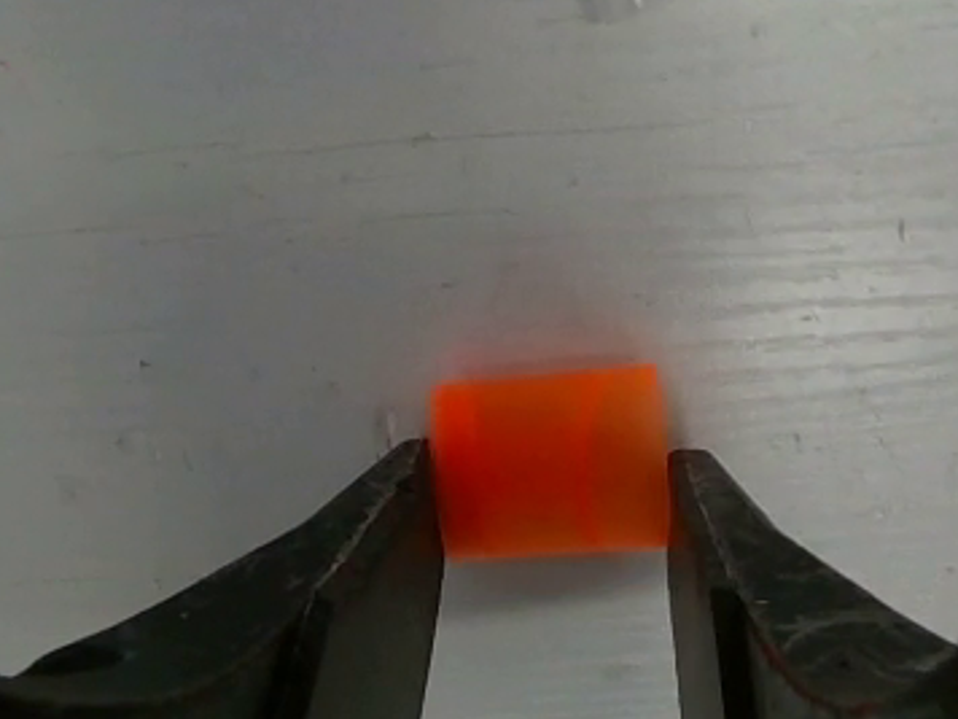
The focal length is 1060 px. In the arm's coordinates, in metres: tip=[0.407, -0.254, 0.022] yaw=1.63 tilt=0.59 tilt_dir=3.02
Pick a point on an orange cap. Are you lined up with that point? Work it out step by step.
Orange cap: pixel (550, 461)
Where the gripper would land: (555, 470)
Error right in the image ~ -0.001 m
Error up in the image ~ 0.005 m
Image right, in the arm's axes = (cos(yaw), sin(yaw)) = (cos(1.63), sin(1.63)) = (-0.059, 0.998)
Image up, in the arm's axes = (-sin(yaw), cos(yaw)) = (-0.998, -0.059)
Move = error right * image right + error up * image up = -0.001 * (-0.059, 0.998) + 0.005 * (-0.998, -0.059) = (-0.005, -0.001) m
New position = tip + move = (0.407, -0.254) + (-0.005, -0.001) = (0.402, -0.255) m
Length of the move = sqrt((-0.005)**2 + (-0.001)**2) = 0.005 m
Lined up (within 0.02 m)? 0.005 < 0.02, so yes
